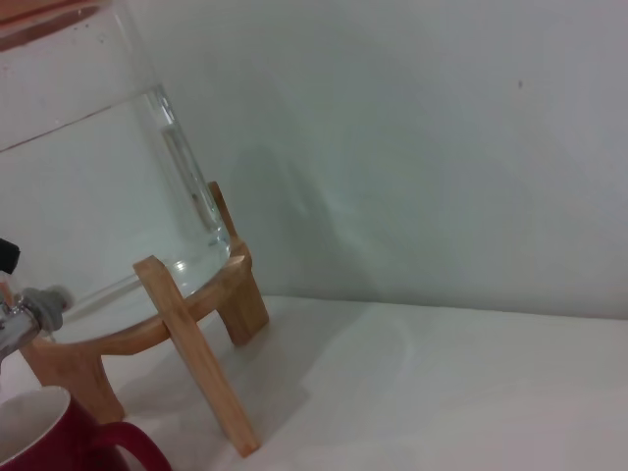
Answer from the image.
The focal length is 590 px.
3D distance between the spot at pixel [366, 430] and the spot at pixel [109, 40] (cm): 28.9
the spot at pixel [366, 430] z distance from camera (cm): 38.0
distance camera to the spot at pixel [459, 265] (cm): 45.9
the spot at pixel [588, 312] z distance from camera (cm): 41.6
the spot at pixel [424, 138] depth (cm): 42.3
